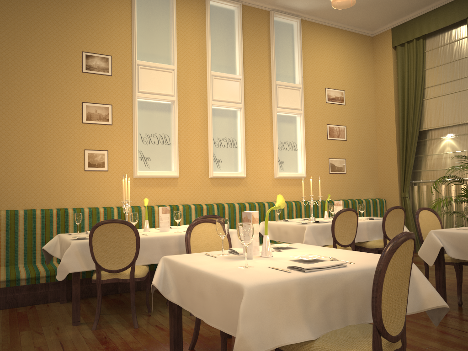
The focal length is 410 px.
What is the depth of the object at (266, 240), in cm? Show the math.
Edges: (279, 194), (263, 257)
Real size ≈ 38.9 cm
Size in pixels = √((279 - 263)² + (257 - 194)²) = 65 px
Distance = focal length · real size / size in pixels = 410 · 38.9 / 65 = 245.4 cm
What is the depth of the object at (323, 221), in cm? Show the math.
Edges: (313, 222), (331, 221)
Real size ≈ 24.3 cm
Size in pixels = √((331 - 313)² + (222 - 221)²) = 18 px
Distance = focal length · real size / size in pixels = 410 · 24.3 / 18 = 553.5 cm
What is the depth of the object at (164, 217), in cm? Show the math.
Edges: (164, 206), (165, 231)
Real size ≈ 28.1 cm
Size in pixels = √((165 - 164)² + (231 - 206)²) = 25 px
Distance = focal length · real size / size in pixels = 410 · 28.1 / 25 = 460.8 cm
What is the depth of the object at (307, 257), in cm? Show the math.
Edges: (291, 257), (329, 257)
Real size ≈ 21.0 cm
Size in pixels = 329 - 291 = 38 px
Distance = focal length · real size / size in pixels = 410 · 21.0 / 38 = 226.6 cm
